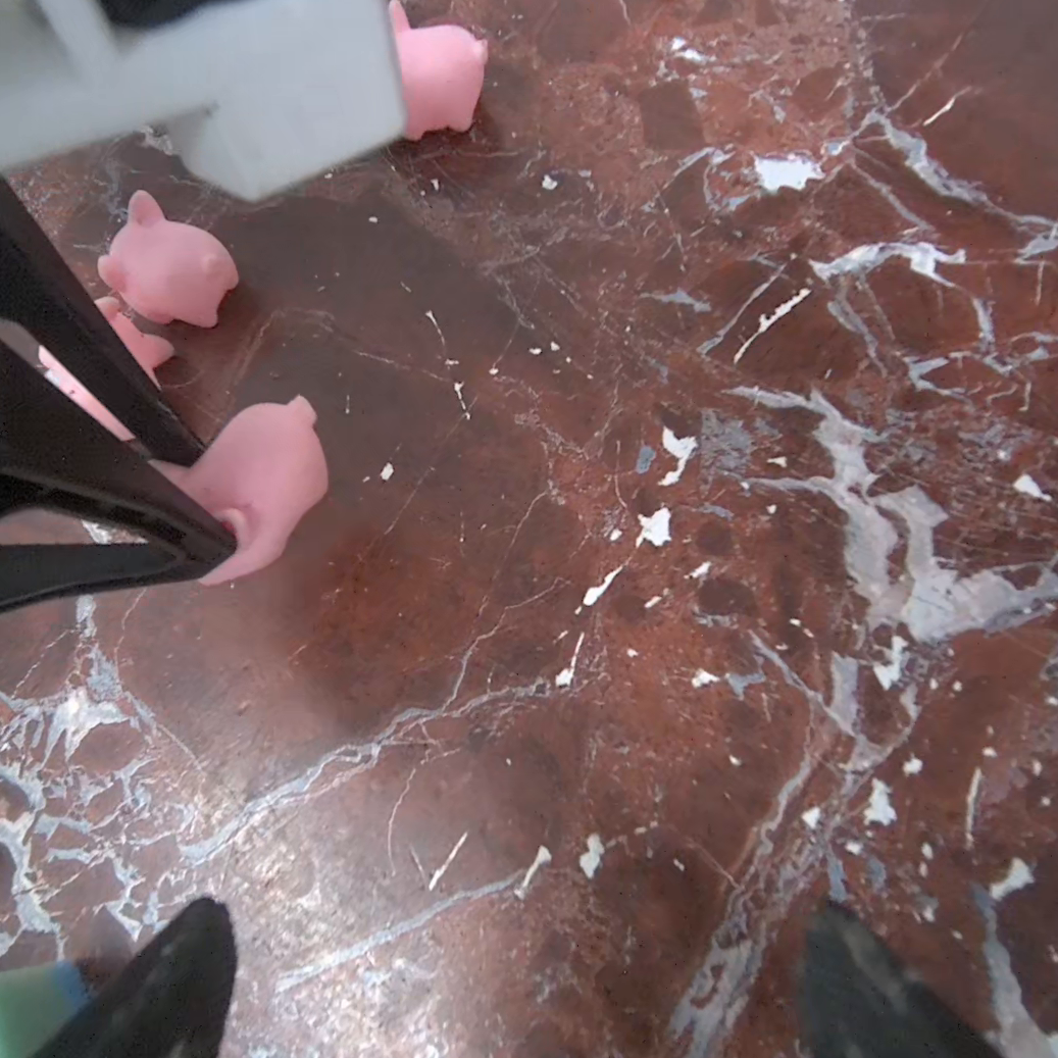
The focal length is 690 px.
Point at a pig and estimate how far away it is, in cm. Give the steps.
Position in the image: (168, 266)
Edges: (116, 235), (219, 303)
Apparent size = sqrt((219 - 116)^2 + (303 - 235)^2) = 123 px
Actual size ≈ 4.0 cm
Distance = focal length * actual size / apparent size = 690 * 4.0 / 123 = 22.4 cm
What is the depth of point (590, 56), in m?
0.26
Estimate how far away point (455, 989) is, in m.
0.16
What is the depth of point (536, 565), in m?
0.20
